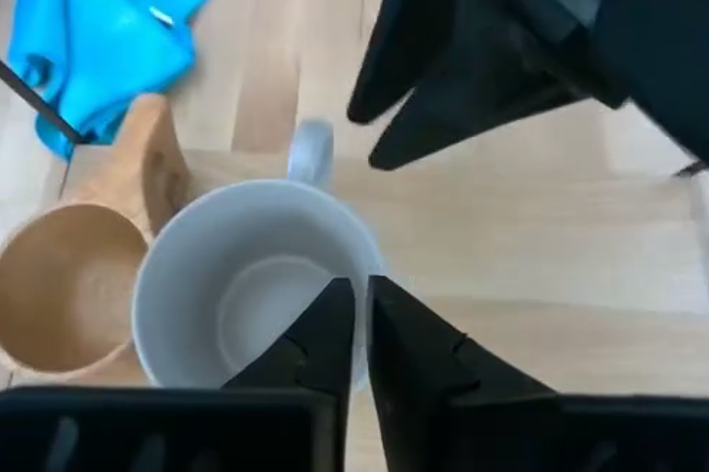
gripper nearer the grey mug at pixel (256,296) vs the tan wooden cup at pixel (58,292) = the grey mug
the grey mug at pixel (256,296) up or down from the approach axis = down
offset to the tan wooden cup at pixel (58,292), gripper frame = 14.9 cm left, 6.9 cm down and 12.5 cm forward
